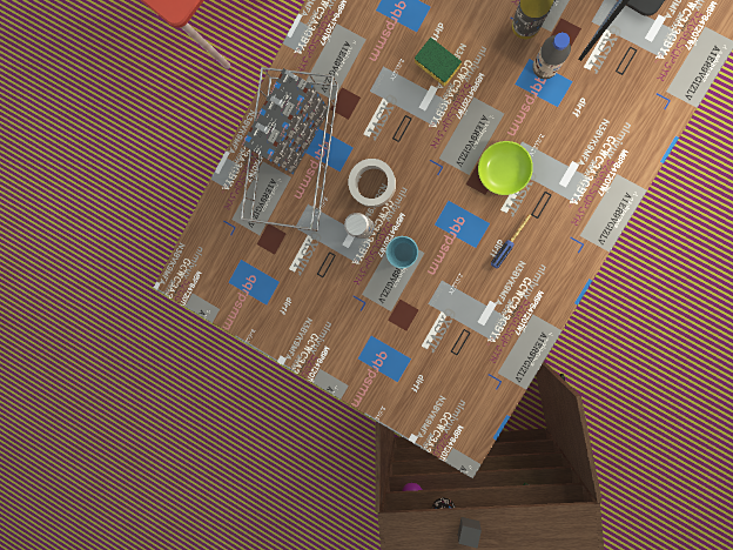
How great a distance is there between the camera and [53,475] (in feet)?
8.10

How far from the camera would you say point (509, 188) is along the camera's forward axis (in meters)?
1.28

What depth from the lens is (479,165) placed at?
126.7 cm

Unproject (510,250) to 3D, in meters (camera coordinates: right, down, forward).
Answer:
(0.332, -0.056, 1.281)

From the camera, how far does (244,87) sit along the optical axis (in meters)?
2.31

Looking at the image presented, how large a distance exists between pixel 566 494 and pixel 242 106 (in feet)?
6.16

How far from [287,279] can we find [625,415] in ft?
5.14

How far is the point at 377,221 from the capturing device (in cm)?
132.7

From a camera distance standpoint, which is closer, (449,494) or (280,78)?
(280,78)

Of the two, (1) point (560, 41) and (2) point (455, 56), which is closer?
(1) point (560, 41)

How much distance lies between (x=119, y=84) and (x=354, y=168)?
5.240 ft

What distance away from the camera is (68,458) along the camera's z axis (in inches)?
96.75

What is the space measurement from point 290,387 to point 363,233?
4.276 ft

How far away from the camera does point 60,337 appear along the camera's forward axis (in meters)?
2.44

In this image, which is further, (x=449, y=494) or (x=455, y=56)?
(x=449, y=494)

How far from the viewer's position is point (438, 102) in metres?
1.30

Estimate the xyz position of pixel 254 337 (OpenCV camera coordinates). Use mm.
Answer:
(-277, 155, 1371)
